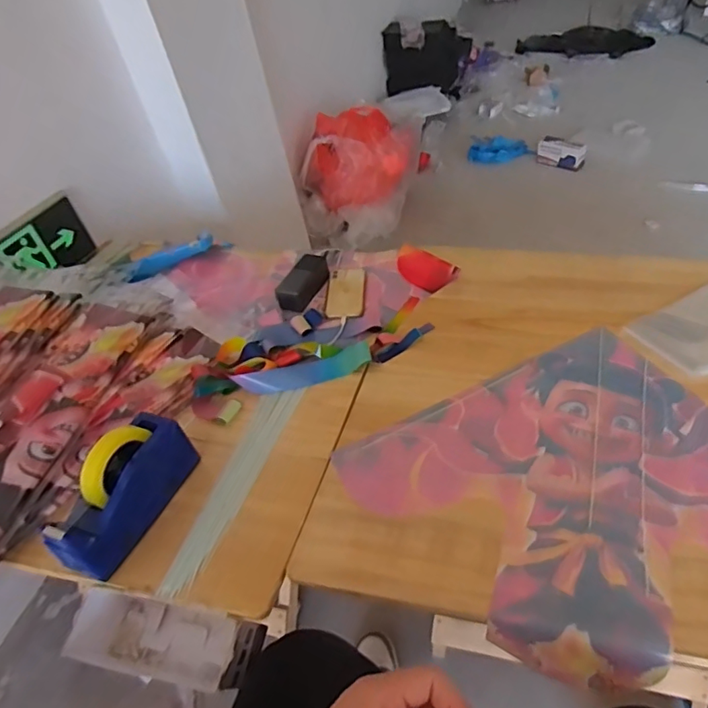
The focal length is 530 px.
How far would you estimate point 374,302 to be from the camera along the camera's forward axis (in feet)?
3.409

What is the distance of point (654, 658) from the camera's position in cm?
53.9

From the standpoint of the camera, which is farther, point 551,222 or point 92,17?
point 551,222

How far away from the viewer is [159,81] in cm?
139.9

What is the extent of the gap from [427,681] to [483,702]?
2.619 ft

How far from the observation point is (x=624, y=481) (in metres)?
0.681

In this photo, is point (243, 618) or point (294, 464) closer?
point (243, 618)

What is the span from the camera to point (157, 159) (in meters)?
1.474

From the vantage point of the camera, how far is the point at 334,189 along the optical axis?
2.128 meters

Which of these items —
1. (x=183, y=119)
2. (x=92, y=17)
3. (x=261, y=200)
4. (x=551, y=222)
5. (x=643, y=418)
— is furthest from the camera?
(x=551, y=222)

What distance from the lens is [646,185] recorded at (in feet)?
6.768

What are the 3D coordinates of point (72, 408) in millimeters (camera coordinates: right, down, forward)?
(-430, 86, 893)

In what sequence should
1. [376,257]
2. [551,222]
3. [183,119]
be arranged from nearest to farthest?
[376,257]
[183,119]
[551,222]

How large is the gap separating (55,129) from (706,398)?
1.371 meters

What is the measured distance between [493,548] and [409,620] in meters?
0.504

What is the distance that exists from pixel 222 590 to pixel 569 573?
42.4 centimetres

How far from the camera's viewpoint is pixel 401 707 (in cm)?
34.0

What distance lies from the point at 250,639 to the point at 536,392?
532 mm

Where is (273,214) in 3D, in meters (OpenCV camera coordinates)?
(-0.253, -0.467, 1.849)

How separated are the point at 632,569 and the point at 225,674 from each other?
1.631 feet

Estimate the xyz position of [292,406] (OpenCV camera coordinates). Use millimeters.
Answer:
(-93, 87, 889)

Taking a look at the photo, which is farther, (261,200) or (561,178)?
(561,178)

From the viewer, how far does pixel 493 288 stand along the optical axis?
1.001m
